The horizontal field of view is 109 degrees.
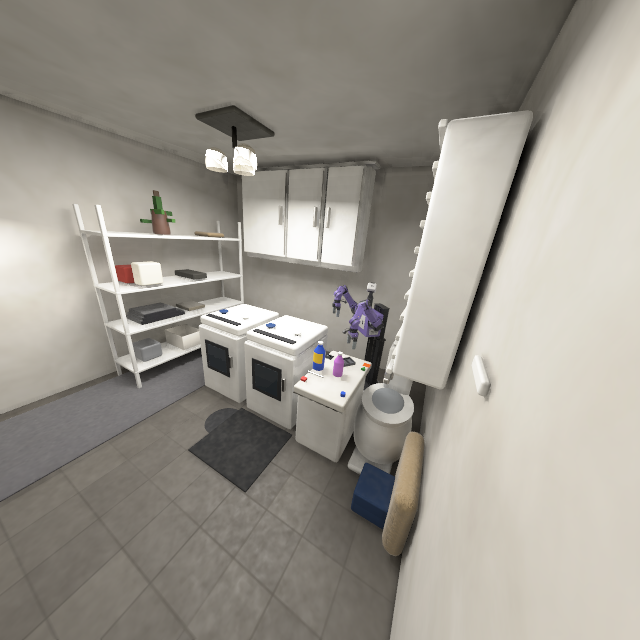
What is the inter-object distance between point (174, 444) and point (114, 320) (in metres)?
1.724

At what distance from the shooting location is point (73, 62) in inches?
53.16

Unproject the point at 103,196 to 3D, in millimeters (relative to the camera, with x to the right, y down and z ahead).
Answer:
(-2349, -1340, 2452)

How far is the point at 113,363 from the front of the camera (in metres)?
2.889

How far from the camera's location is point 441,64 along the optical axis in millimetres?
1128

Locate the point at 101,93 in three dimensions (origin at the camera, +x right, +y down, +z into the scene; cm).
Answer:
(-160.6, -166.5, 166.1)

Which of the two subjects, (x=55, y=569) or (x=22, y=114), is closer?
(x=55, y=569)

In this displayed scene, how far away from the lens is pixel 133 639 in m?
1.066

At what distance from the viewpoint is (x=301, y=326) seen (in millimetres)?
2448

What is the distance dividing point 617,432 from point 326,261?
2.822 m

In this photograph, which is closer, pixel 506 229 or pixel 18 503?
pixel 506 229

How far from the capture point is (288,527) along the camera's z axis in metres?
1.521

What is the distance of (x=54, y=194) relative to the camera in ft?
7.064

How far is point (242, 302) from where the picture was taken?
3.774 m

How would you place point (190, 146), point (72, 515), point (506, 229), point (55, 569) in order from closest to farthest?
point (506, 229) < point (55, 569) < point (72, 515) < point (190, 146)

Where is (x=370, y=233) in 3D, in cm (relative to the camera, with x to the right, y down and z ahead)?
(68.4, -117.1, 306.1)

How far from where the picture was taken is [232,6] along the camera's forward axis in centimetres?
92.6

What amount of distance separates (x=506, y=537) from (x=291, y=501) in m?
1.697

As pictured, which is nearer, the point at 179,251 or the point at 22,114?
the point at 22,114

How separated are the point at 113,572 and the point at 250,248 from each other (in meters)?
3.317

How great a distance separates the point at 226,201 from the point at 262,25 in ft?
10.278

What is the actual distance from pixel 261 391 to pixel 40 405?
2273 mm

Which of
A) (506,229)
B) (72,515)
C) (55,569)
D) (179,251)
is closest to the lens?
(506,229)
